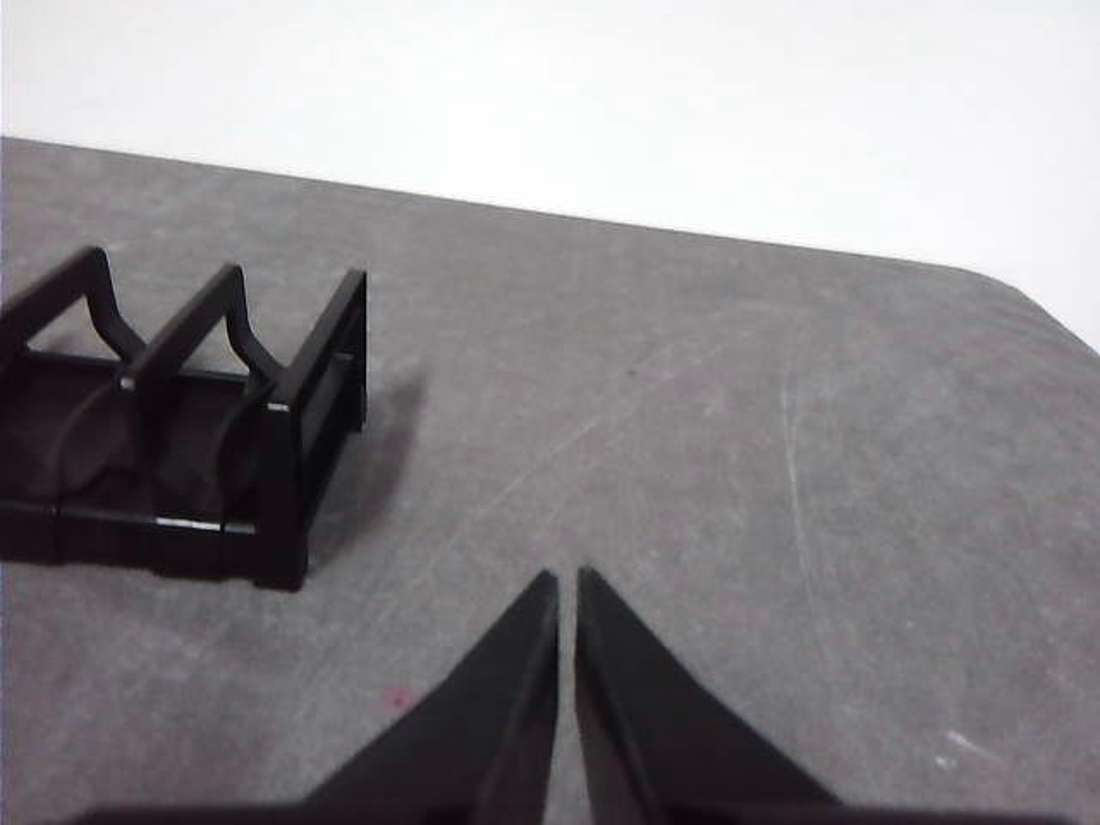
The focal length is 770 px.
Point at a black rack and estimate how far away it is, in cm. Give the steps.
Pixel: (169, 468)
Edge pixels: (165, 575), (188, 303)
Span in pixels = sqrt((188 - 165)^2 + (575 - 303)^2) = 273 px
Physical span ≈ 10.1 cm
Distance from the camera = focal length * physical span / span in pixels = 770 * 10.1 / 273 = 28.5 cm
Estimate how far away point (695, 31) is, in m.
0.619
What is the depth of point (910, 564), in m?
0.347
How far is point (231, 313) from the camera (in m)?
0.335
